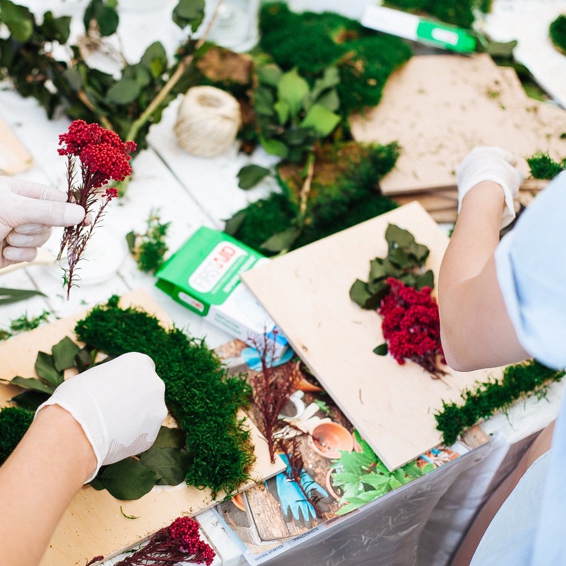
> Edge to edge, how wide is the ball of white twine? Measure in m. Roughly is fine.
0.08
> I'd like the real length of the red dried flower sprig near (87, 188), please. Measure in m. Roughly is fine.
0.14
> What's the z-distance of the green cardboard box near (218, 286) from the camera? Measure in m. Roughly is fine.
0.88
